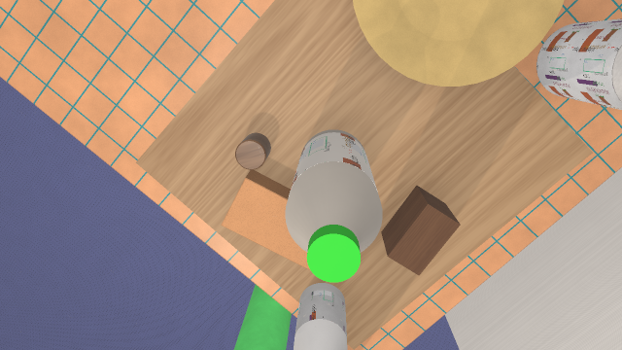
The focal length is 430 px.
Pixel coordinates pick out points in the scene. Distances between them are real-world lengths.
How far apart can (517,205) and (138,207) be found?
1.228 metres

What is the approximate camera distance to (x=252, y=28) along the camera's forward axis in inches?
16.02

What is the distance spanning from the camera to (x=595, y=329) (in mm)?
671

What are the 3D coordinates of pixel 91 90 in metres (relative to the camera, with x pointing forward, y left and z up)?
(0.432, 0.219, 0.084)

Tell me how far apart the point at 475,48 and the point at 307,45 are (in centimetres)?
15.4

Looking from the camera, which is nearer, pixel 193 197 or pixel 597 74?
pixel 597 74

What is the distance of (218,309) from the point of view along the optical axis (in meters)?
1.493

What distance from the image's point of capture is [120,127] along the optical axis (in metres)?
0.441

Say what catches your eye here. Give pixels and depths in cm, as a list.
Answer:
- can (584,62): 32.4 cm
- bottle (333,205): 26.7 cm
- block (418,230): 39.7 cm
- cylinder (253,151): 40.4 cm
- box (263,217): 42.5 cm

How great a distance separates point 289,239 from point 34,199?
131.4cm

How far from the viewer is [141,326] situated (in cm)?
152.7

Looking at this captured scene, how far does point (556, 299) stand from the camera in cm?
76.9

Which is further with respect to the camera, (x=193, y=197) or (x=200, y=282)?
(x=200, y=282)

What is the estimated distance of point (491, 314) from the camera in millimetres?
870

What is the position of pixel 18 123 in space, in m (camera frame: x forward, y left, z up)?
(1.338, 0.903, 0.158)

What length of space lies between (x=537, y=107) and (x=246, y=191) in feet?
0.955

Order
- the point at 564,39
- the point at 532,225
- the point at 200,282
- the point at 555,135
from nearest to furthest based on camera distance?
the point at 564,39
the point at 555,135
the point at 532,225
the point at 200,282

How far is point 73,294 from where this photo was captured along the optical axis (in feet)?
4.933
